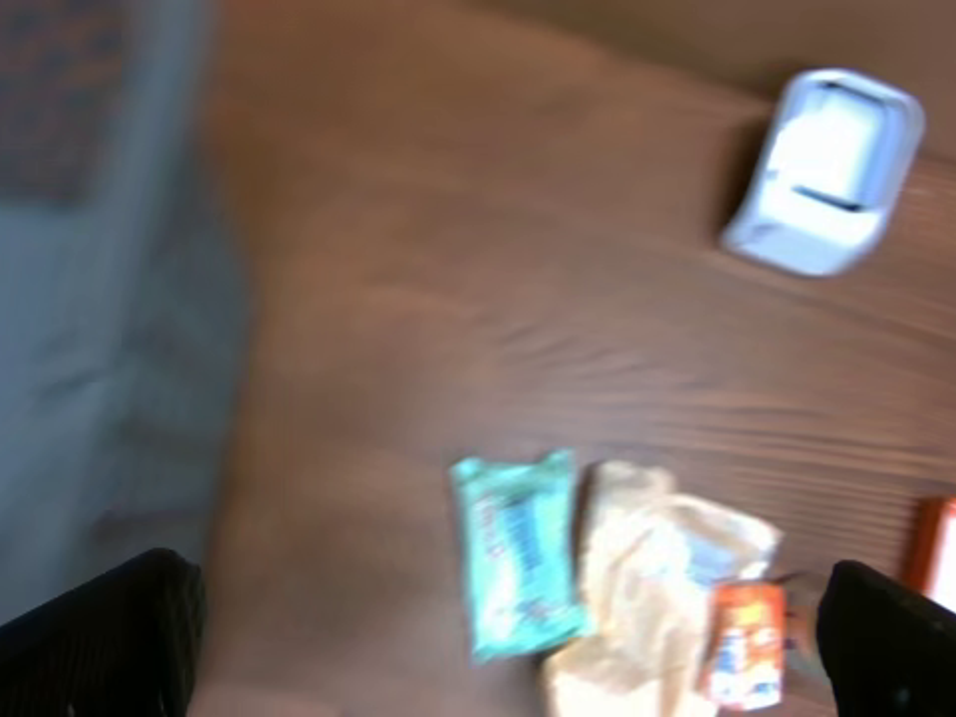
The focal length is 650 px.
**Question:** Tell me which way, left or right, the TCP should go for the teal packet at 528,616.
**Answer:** right

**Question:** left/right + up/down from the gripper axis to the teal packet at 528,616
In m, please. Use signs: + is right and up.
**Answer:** 0.014, -0.258

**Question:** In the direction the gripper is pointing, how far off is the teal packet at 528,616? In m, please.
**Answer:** 0.230

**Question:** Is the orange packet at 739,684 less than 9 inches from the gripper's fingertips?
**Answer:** No

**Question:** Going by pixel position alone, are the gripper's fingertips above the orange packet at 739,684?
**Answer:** Yes

